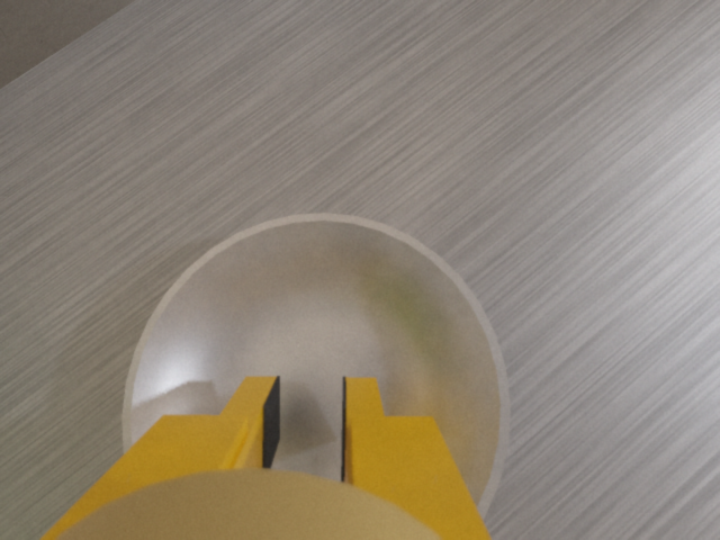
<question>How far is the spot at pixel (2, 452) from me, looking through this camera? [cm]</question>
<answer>17.0</answer>
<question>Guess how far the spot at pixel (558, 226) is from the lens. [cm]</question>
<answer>17.4</answer>
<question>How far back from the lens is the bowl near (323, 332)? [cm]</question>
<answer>16.7</answer>
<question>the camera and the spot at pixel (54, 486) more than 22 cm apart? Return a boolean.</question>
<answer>False</answer>
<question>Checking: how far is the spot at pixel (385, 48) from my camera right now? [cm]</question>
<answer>20.6</answer>
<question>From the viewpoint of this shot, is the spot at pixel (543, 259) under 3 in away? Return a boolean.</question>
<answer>False</answer>
